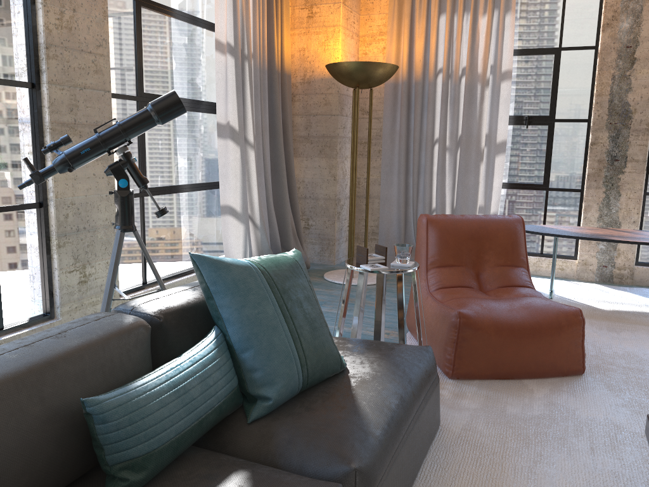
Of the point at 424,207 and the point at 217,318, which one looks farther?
the point at 424,207

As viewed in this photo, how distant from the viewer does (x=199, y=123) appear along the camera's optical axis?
14.1 ft

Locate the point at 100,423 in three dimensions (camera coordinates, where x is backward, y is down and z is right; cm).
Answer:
(-123, 39, -49)

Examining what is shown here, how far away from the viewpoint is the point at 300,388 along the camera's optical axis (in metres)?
1.70

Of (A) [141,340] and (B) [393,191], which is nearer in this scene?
(A) [141,340]

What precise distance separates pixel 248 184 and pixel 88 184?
1493 mm

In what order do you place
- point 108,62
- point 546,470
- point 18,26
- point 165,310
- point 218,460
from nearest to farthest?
1. point 218,460
2. point 165,310
3. point 546,470
4. point 18,26
5. point 108,62

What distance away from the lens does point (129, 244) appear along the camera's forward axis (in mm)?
3702

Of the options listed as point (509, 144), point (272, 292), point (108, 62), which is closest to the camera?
point (272, 292)

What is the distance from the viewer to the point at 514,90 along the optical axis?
5221mm

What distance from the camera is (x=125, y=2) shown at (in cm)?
348

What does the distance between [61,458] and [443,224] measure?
258 centimetres

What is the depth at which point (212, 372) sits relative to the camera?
1527mm

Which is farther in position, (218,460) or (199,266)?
(199,266)

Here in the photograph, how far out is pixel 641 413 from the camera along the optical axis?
2.53 metres

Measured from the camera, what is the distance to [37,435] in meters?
1.18

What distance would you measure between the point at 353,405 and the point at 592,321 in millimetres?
2747

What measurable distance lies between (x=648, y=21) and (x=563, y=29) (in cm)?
65

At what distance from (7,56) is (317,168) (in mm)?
3082

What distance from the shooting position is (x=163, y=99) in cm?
261

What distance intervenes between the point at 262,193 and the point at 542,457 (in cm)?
312

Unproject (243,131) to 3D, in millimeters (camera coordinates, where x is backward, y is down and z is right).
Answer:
(-4374, -871, -629)

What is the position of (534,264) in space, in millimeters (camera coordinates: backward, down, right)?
(-5317, 195, 1988)
